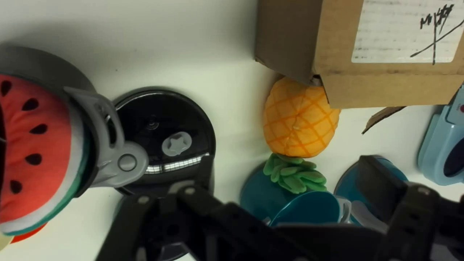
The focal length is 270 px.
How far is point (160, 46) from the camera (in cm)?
25.2
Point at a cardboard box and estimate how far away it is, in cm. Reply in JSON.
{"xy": [313, 32], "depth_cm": 19.1}
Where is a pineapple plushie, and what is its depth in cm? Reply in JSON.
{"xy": [300, 117], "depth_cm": 26.0}
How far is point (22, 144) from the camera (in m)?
0.181
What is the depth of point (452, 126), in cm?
42.4
